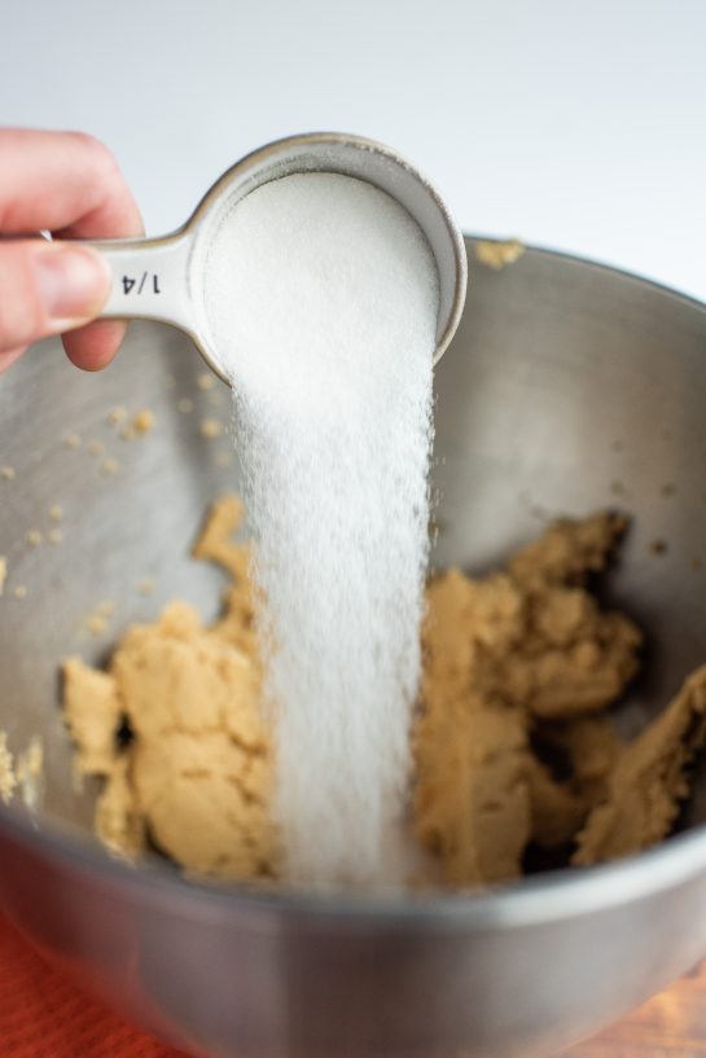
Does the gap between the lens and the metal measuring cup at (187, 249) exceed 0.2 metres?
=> yes
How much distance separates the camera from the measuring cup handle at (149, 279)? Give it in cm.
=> approx. 34.0 centimetres
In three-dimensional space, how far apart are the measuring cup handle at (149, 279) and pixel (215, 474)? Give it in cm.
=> approx. 12.3 centimetres
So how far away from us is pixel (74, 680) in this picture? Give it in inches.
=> approx. 16.8 inches
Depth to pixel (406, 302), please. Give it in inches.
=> approx. 14.9 inches
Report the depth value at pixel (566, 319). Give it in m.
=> approx. 0.433 metres
